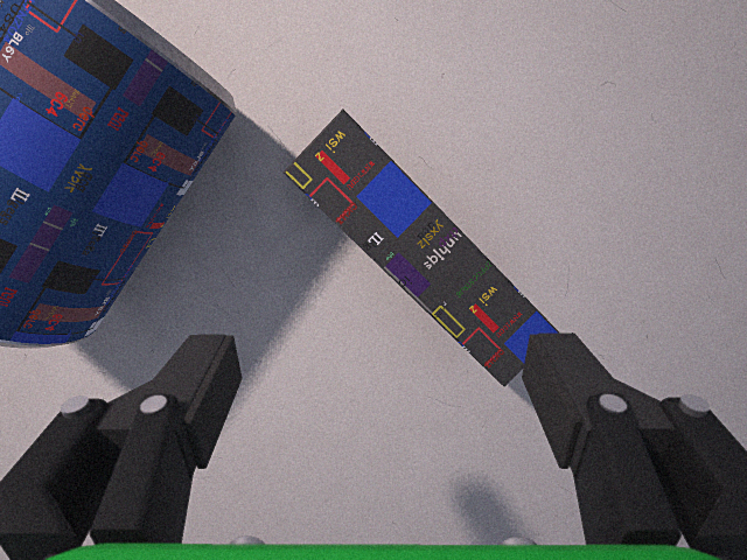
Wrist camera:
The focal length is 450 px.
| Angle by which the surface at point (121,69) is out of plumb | 65° |
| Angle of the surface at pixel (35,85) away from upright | 85° |
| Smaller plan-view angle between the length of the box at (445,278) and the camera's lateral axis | 44° |
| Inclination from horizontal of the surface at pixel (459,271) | 0° |
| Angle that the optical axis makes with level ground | 80° |
